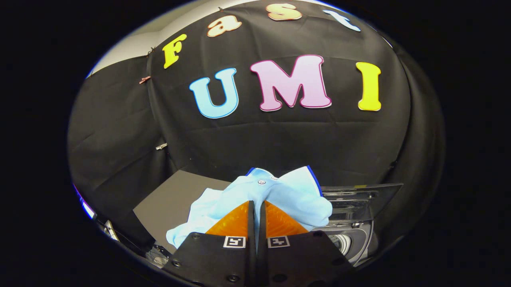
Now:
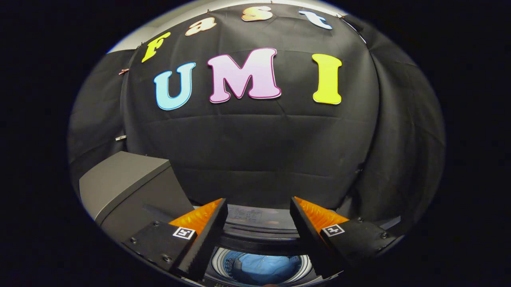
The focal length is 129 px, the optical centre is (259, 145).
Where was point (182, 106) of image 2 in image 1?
[230, 114]
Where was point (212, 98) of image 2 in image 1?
[263, 106]
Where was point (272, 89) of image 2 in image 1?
[323, 99]
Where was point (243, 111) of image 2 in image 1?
[295, 119]
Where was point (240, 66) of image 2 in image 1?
[288, 74]
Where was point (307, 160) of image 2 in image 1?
[351, 160]
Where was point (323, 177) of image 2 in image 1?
[362, 174]
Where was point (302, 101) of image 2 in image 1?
[348, 109]
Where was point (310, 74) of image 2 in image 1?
[355, 83]
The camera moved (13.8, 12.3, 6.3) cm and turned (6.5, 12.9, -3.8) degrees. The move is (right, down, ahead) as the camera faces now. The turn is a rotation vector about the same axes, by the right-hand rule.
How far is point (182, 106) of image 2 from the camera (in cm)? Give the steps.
Same point in image 1: (230, 114)
Lens distortion: too large to triangulate
Estimated depth ≈ 62.3 cm
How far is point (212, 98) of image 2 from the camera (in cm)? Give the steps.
Same point in image 1: (263, 106)
Lens distortion: too large to triangulate
Estimated depth ≈ 59.7 cm
